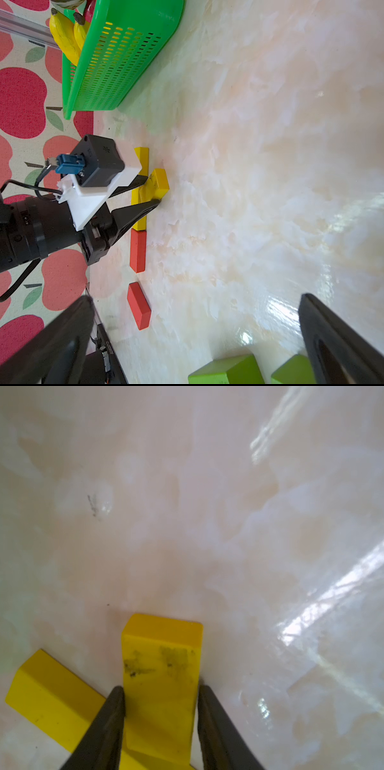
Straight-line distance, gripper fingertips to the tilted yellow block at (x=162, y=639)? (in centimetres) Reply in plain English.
The tilted yellow block at (x=162, y=639) is 3.2 cm away.
